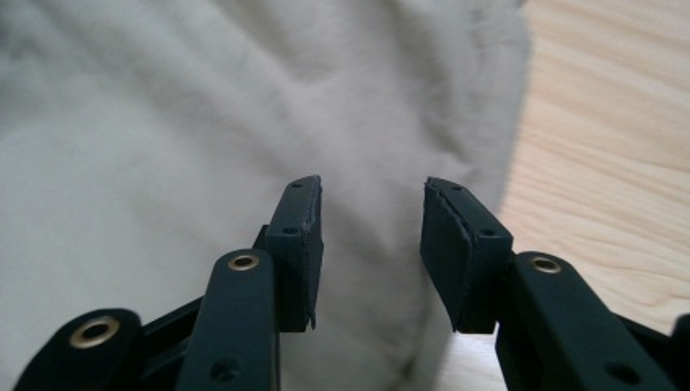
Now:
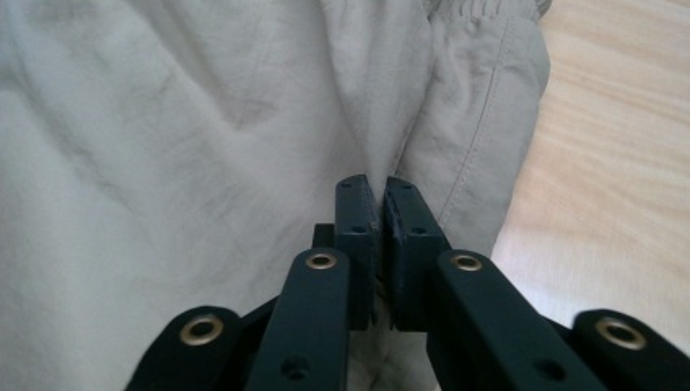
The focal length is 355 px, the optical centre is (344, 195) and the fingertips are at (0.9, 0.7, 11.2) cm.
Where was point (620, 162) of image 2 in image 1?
[563, 215]
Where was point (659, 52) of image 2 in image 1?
[597, 111]
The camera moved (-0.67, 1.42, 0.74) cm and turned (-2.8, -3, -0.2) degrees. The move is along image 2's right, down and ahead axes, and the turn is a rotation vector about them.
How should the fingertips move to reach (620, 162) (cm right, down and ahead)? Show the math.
Same point in image 1: (563, 215)
Lens distortion: small
Corrected for the turn = (563, 215) rotated by (2.8, 3, 0.2) degrees = (589, 199)
Disparity in y = 199 - 162 = 37 px
Pixels from centre = 199 - 195 = 4 px
Depth = (focal length · move down - pixels from centre · move ahead) / disparity = (355 · 1.42 - 4 · 0.74) / 37 = (504.1 - 2.96) / 37 = 501.14 / 37 = 13.5 cm
Right of the camera = (x - centre x) · depth / focal length = (620 - 344) · 13.5 / 355 = 10.5 cm
Down from the camera = (y - centre y) · depth / focal length = (162 - 195) · 13.5 / 355 = -1.3 cm
From the fingertips = (right, down, depth) - fingertips = (10.5, -1.3, 13.5) - (0.9, 0.7, 11.2) = (9.6, -2.0, 2.3) cm
Between the fingers? no
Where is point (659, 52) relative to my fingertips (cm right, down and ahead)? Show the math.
Same point in image 1: (597, 111)
Lens distortion: small
Corrected for the turn = (597, 111) rotated by (2.8, 3, 0.2) degrees = (630, 90)
Disparity in y = 90 - 52 = 38 px
Pixels from centre = 90 - 195 = -105 px
Depth = (focal length · move down - pixels from centre · move ahead) / disparity = (355 · 1.42 - (-105) · 0.74) / 38 = (504.1 - (-77.7)) / 38 = 581.8 / 38 = 15.3 cm
Right of the camera = (x - centre x) · depth / focal length = (659 - 344) · 15.3 / 355 = 13.6 cm
Down from the camera = (y - centre y) · depth / focal length = (52 - 195) · 15.3 / 355 = -6.2 cm
From the fingertips = (right, down, depth) - fingertips = (13.6, -6.2, 15.3) - (0.9, 0.7, 11.2) = (12.7, -6.9, 4.1) cm
Between the fingers? no
